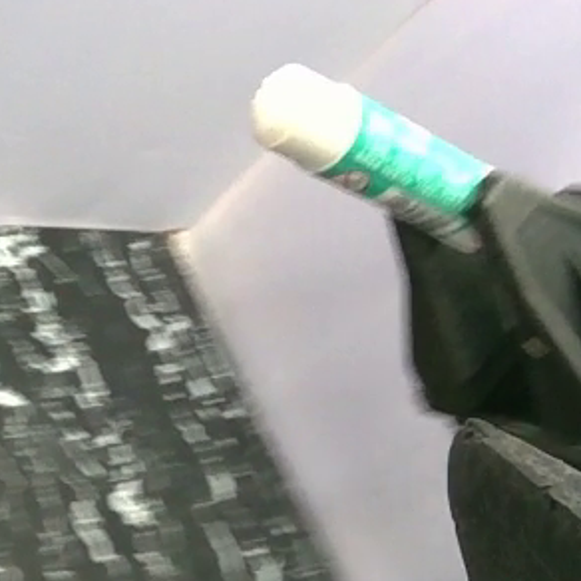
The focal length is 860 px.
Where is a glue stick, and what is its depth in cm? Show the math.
Position in the image: (327, 128)
Endpoints: (355, 192), (396, 114)
Apparent size = sqrt((396 - 355)**2 + (192 - 114)**2) = 88 px
Physical size ~ 1.8 cm
Depth = focal length * physical size / apparent size = 860 * 1.8 / 88 = 17.6 cm
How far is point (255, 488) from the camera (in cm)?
87.5
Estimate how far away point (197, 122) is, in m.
0.851
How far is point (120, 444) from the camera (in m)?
0.773
